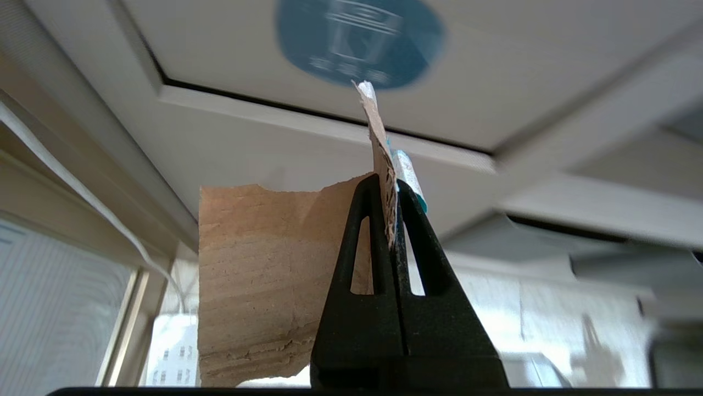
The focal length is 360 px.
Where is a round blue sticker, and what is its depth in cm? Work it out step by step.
Location: (357, 40)
Opposite edges: (279, 44), (441, 44)
Size in the image = 441 - 279 = 162 px
Actual size: about 10.2 cm
Distance = focal length * actual size / size in the image = 360 * 10.2 / 162 = 22.7 cm
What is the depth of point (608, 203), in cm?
46.2
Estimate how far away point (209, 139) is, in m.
0.36
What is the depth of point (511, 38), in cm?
19.2
